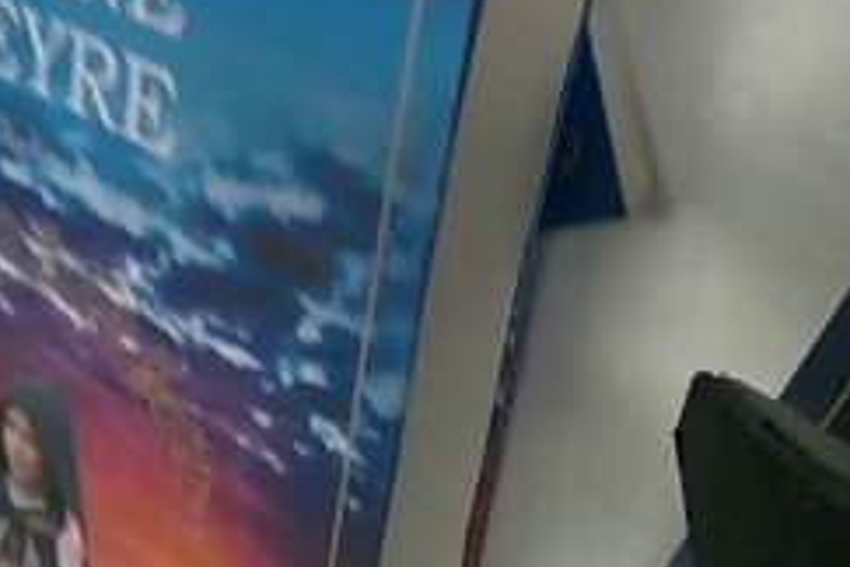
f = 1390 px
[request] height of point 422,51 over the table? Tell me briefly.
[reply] Point 422,51 is 3.6 cm above the table.
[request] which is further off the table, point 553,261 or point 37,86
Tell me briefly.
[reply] Of point 553,261 and point 37,86, point 37,86 is higher.
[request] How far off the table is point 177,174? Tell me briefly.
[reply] Relative to the table, the height of point 177,174 is 3.3 cm.
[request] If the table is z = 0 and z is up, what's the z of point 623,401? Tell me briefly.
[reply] Relative to the table, the height of point 623,401 is 0.0 cm.
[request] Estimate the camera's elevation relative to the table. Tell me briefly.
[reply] The lens's height over the table is 17.3 cm.
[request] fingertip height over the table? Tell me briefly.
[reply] The tool tip's height over the table is 7.1 cm.
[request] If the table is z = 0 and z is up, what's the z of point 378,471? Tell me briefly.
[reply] Point 378,471 is 3.1 cm above the table.
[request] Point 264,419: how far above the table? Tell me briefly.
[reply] Point 264,419 is 3.2 cm above the table.
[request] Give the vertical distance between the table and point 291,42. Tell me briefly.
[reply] Measured up from the table, point 291,42 is at 3.5 cm.
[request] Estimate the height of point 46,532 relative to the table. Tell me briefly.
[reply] Measured up from the table, point 46,532 is at 2.8 cm.
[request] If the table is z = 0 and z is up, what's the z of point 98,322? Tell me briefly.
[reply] Relative to the table, the height of point 98,322 is 3.0 cm.
